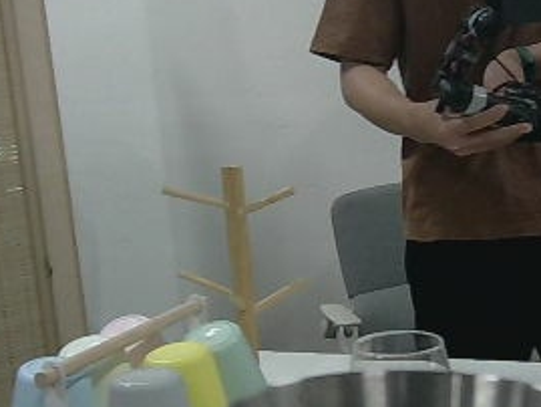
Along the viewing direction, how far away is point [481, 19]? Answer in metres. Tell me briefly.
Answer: The camera is separated from point [481, 19] by 1.07 meters.
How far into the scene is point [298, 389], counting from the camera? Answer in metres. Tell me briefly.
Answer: The z-distance from the camera to point [298, 389] is 0.23 meters.
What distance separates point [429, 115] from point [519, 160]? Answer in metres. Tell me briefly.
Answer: The vector from point [429, 115] to point [519, 160] has a length of 0.18 meters.
